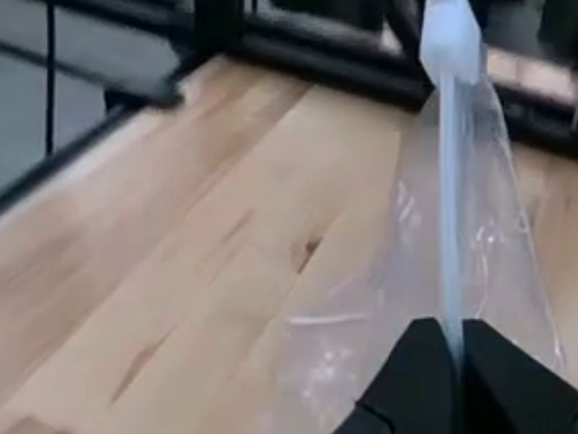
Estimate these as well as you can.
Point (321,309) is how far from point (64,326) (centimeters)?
About 14.1 centimeters
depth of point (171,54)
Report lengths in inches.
About 25.2 inches
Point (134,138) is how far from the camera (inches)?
About 20.7 inches
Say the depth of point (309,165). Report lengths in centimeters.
About 51.6 centimeters
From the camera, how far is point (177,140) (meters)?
About 0.528 meters
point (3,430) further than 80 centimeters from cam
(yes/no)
No
